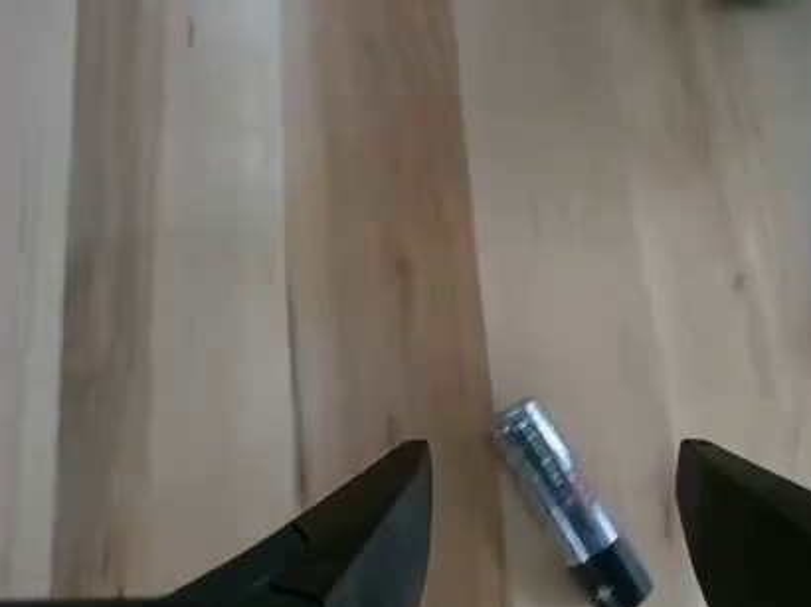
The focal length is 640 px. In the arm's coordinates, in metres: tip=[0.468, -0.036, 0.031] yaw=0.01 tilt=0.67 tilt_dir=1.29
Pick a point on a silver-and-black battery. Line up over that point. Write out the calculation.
Silver-and-black battery: at (602, 562)
Where the gripper would land: (509, 484)
Offset right in the picture ≈ 0.019 m
Offset up in the picture ≈ -0.016 m
Picture right, in the arm's axes = (cos(yaw), sin(yaw)) = (cos(0.01), sin(0.01)) = (1.000, 0.010)
Picture up, in the arm's axes = (-sin(yaw), cos(yaw)) = (-0.010, 1.000)
Move = offset right × picture right + offset up × picture up = 0.019 × (1.000, 0.010) + (-0.016) × (-0.010, 1.000) = (0.019, -0.016) m
New position = tip + move = (0.468, -0.036) + (0.019, -0.016) = (0.487, -0.052) m
Distance to move = √(0.019² + (-0.016)²) = 0.025 m
Already lined up (within 0.02 m)? 0.025 ≥ 0.02, so no
